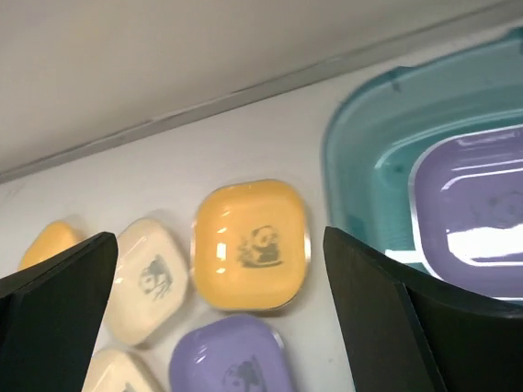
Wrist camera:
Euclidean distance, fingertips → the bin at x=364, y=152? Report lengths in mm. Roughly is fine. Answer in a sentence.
It measures 284 mm.

